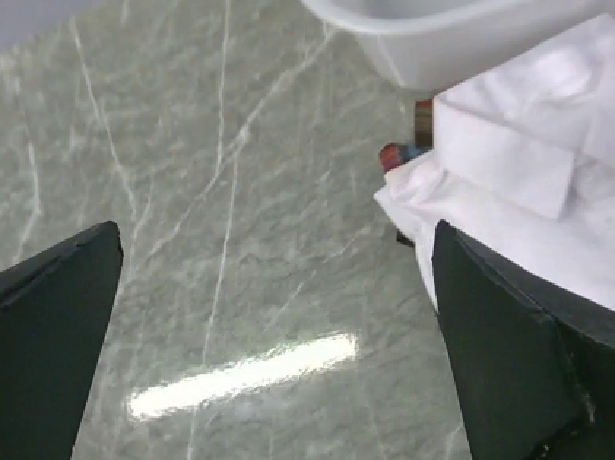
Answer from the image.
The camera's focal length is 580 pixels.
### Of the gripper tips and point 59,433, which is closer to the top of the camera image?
The gripper tips

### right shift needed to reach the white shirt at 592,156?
Yes

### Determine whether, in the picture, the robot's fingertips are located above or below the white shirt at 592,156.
Below

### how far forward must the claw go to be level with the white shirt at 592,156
175 mm

